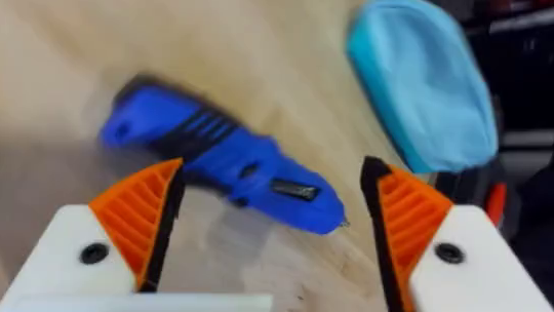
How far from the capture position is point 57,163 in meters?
0.198

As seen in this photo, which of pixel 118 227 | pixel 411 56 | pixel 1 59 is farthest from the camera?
pixel 411 56

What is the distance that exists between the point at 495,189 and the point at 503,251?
423 millimetres

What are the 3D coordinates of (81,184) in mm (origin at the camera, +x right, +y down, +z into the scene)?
(-109, 16, 207)

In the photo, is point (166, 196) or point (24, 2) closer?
point (166, 196)

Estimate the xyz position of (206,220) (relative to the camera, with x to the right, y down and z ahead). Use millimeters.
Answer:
(-50, 45, 265)

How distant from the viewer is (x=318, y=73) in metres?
0.346

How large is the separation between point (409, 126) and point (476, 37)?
2.202 metres

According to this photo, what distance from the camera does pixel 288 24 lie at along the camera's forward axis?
31.6 centimetres

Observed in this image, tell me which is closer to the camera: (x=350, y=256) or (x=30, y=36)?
(x=30, y=36)

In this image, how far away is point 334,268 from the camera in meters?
0.367

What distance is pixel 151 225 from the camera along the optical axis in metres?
0.137

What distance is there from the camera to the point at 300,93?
0.330 meters

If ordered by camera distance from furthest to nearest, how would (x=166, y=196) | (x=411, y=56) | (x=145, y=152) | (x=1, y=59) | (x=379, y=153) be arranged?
1. (x=379, y=153)
2. (x=411, y=56)
3. (x=145, y=152)
4. (x=1, y=59)
5. (x=166, y=196)

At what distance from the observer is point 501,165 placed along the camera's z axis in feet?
1.703

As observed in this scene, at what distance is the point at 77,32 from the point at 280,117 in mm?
163

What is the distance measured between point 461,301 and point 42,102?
0.671 feet

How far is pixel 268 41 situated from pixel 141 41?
0.356ft

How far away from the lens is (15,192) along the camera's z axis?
18.5cm

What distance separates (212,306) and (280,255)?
0.226 meters

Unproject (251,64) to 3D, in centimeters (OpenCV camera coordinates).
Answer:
(-2.0, -7.1, 29.0)

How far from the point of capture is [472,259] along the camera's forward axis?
0.116m

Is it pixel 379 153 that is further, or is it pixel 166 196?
pixel 379 153
